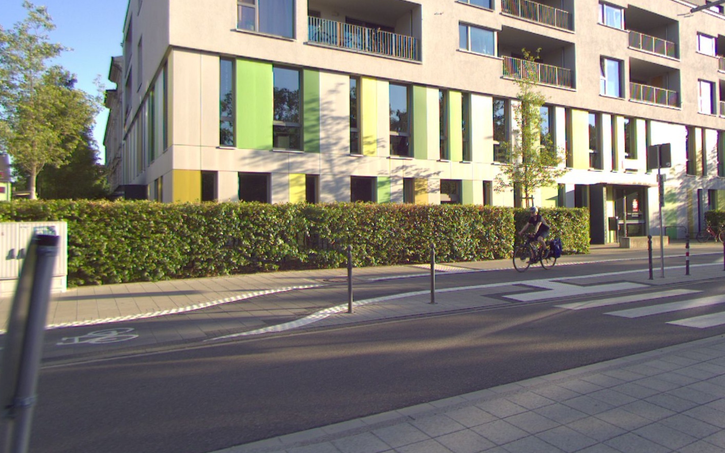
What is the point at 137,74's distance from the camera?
998 inches

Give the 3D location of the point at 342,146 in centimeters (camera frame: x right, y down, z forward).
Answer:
(-74, -290, 1907)

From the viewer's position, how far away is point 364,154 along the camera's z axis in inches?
769

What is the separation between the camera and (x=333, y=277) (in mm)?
12231

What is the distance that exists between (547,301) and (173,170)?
12214 millimetres

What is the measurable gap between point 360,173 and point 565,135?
39.6 feet

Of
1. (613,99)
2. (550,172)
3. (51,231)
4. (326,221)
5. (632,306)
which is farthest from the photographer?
(613,99)

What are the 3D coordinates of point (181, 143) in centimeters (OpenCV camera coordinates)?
(-573, -256, 1641)

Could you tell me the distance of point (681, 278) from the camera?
11736 mm

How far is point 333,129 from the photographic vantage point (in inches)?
743

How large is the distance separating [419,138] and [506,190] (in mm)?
5216

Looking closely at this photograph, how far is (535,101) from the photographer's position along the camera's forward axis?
66.0 feet

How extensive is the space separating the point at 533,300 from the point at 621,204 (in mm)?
21624

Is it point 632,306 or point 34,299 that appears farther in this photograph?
point 34,299

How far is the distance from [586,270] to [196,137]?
12.4 m

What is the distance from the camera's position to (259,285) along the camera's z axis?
10780 millimetres

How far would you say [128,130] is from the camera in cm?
3127

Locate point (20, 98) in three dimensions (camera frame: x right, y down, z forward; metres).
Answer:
(-8.20, -2.97, 12.59)

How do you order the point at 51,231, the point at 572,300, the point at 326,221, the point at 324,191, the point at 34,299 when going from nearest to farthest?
the point at 572,300
the point at 34,299
the point at 51,231
the point at 326,221
the point at 324,191

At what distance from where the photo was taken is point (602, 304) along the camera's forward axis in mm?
8337

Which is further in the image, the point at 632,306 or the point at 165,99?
the point at 165,99

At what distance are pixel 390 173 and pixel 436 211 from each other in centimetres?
441

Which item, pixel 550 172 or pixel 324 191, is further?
pixel 550 172
